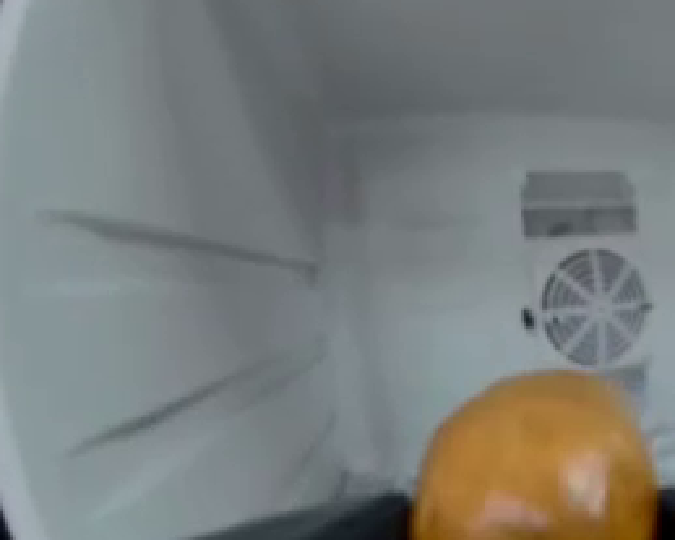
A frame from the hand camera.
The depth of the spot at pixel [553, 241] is 23 cm.
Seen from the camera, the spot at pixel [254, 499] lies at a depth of 13 cm.
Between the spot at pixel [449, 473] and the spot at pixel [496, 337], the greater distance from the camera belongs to the spot at pixel [496, 337].
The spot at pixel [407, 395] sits 25 cm from the camera.
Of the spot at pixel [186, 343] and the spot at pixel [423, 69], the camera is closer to the spot at pixel [186, 343].
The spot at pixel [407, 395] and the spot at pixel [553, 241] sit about 14 cm from each other.
